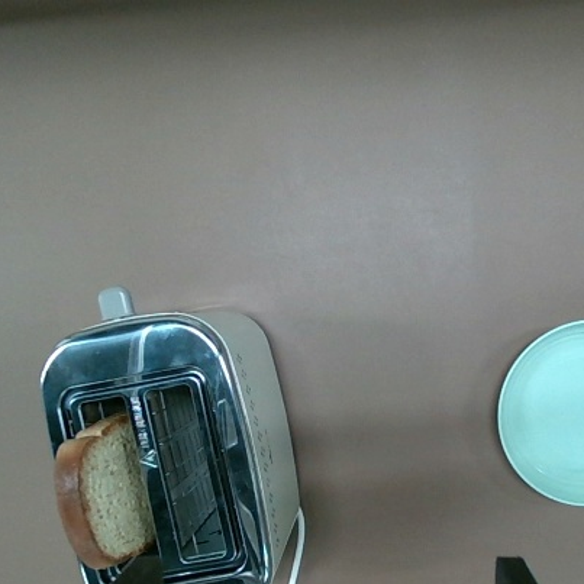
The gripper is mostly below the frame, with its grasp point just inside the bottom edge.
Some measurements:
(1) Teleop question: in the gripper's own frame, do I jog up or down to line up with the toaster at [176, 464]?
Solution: down
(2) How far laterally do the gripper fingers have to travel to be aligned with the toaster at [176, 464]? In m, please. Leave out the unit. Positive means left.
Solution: 0.144
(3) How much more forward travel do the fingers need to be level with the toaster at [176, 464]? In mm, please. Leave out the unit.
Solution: 283
